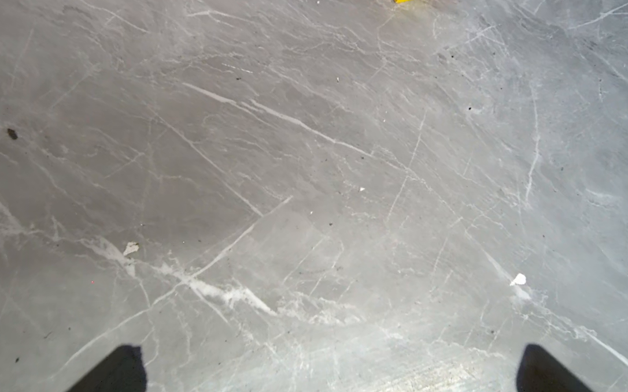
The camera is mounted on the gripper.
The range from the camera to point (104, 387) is 8.5 centimetres.
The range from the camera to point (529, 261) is 27.6 centimetres.
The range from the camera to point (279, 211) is 23.9 centimetres.
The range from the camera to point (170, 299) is 22.3 centimetres.
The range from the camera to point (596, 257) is 29.0 centimetres.
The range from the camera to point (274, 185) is 23.9 centimetres.
